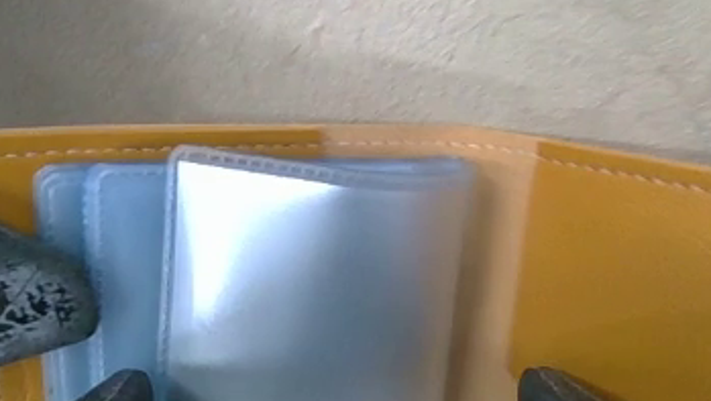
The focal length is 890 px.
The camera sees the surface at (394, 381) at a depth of 14.6 cm.
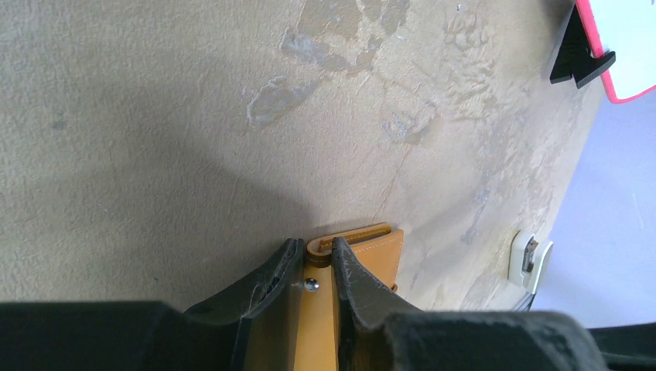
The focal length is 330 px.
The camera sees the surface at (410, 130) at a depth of 18.3 cm.
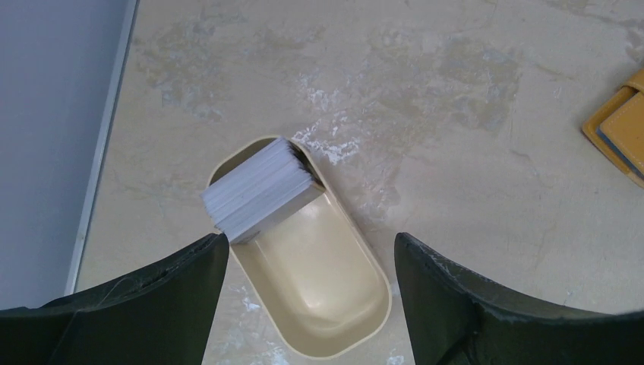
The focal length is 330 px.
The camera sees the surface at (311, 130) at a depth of 31.5 cm.
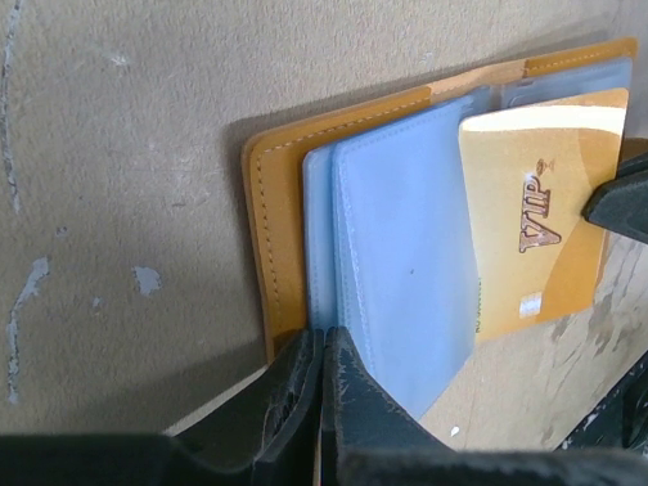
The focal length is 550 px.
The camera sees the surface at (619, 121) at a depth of 17.6 cm.
